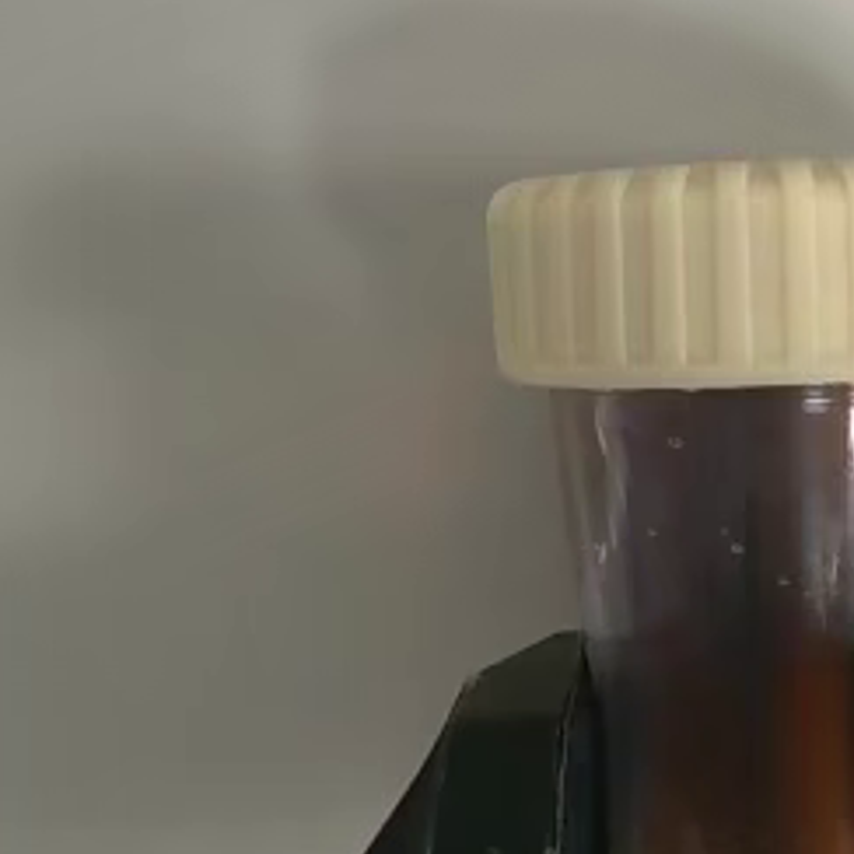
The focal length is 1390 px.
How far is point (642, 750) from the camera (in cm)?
8.5
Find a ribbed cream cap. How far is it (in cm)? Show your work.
Pixel: (740, 274)
Edges: (756, 162), (756, 383)
Size in the image = 383 - 162 = 221 px
True size ≈ 1.2 cm
Depth = focal length * true size / size in the image = 1390 * 1.2 / 221 = 7.5 cm
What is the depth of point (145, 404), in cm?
10.3
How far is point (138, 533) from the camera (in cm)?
10.5
